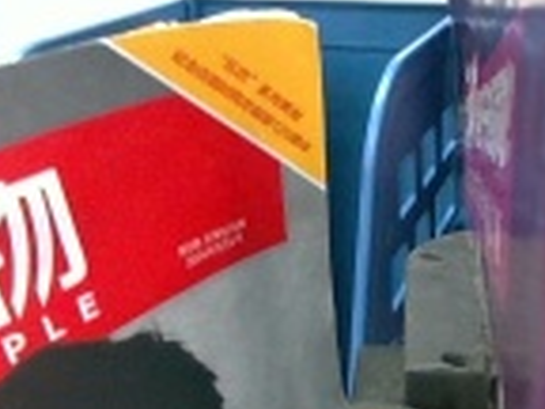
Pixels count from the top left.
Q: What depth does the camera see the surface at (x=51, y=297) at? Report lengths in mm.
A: 189 mm
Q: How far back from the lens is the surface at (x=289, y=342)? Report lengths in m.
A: 0.241 m
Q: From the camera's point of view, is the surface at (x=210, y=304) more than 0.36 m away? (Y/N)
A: N
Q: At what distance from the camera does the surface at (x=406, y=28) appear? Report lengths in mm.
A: 224 mm
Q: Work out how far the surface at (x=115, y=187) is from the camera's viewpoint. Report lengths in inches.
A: 7.8 in
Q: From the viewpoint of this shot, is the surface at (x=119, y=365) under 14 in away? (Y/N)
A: Y
